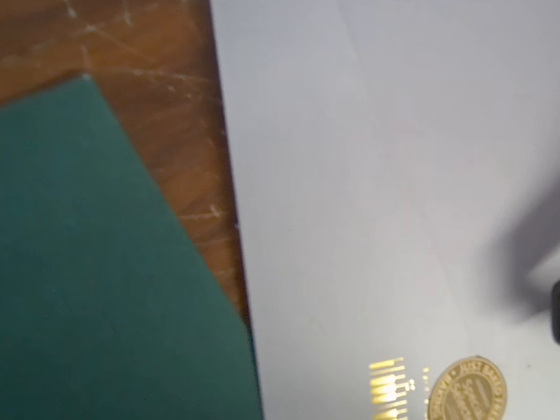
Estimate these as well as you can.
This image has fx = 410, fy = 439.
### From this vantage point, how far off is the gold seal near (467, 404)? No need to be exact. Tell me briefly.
It's roughly 4 inches from the lens.

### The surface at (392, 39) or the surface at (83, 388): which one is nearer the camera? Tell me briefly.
Pretty sure it's the surface at (83, 388).

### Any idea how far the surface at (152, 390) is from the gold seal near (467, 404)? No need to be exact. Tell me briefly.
Looks like 3 inches.

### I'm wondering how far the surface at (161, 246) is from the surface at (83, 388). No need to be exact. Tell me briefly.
Best guess: 1 inch.

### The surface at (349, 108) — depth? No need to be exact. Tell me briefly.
4 inches.

